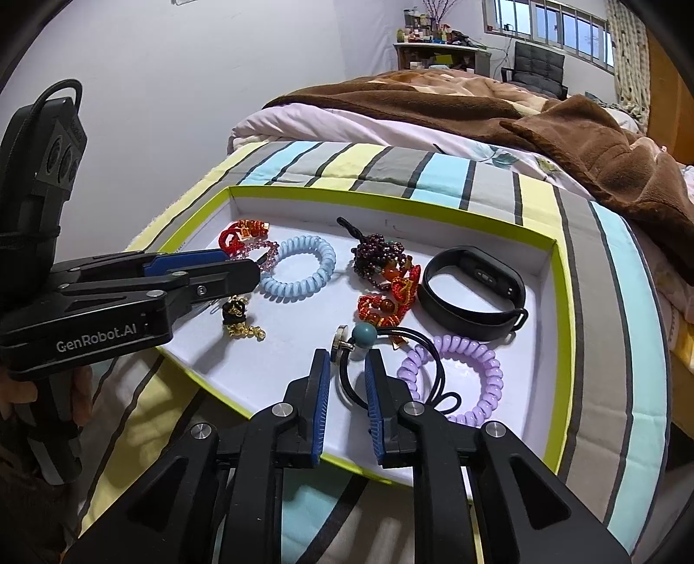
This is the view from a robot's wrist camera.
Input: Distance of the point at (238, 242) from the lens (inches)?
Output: 8.0
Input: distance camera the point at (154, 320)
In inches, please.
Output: 2.9
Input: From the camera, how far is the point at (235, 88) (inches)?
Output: 37.8
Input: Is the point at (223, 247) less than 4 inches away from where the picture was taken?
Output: No.
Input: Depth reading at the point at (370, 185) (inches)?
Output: 9.4
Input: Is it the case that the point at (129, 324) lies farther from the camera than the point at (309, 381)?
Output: No.
